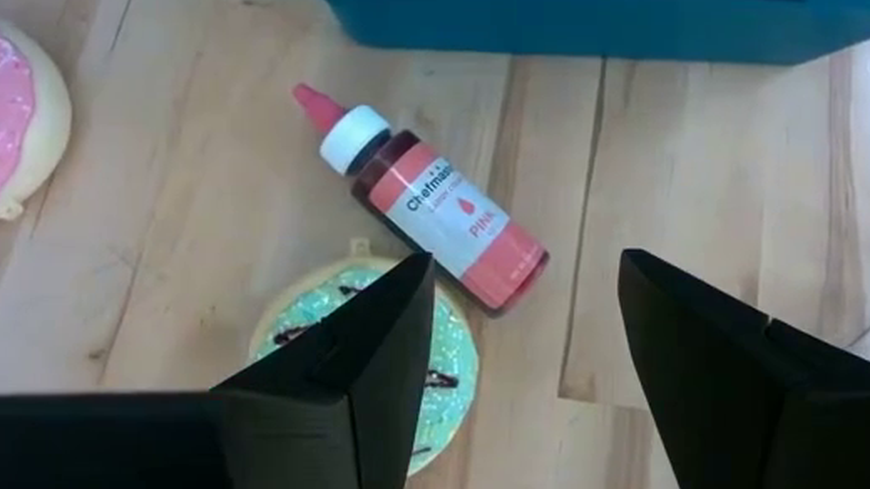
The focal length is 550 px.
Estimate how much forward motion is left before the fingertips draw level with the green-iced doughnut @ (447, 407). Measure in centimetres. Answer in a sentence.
Depth-wise, along the approach, the green-iced doughnut @ (447, 407) lies in front of the fingers by 5.7 centimetres.
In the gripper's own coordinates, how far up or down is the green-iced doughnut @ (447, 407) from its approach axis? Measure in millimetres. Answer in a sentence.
For the arm to point straight at the green-iced doughnut @ (447, 407), its up/down shift in gripper coordinates is 83 millimetres down.
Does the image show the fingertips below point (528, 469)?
No.
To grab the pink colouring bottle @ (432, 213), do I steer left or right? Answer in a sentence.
Relative to the end effector, the pink colouring bottle @ (432, 213) falls on the left.
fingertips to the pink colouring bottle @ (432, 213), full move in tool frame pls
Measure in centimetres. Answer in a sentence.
Using the gripper's own axes, the move from the fingertips to the pink colouring bottle @ (432, 213) is 3.1 centimetres to the left, 2.2 centimetres down and 8.6 centimetres forward.
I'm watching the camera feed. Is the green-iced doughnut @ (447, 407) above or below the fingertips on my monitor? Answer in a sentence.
In the shot, the green-iced doughnut @ (447, 407) is below the fingertips.
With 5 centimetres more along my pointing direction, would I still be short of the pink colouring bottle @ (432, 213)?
yes
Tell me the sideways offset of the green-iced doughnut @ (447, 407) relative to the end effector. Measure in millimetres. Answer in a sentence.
The sideways correction needed to align the end effector with the green-iced doughnut @ (447, 407) is 25 millimetres to the left.
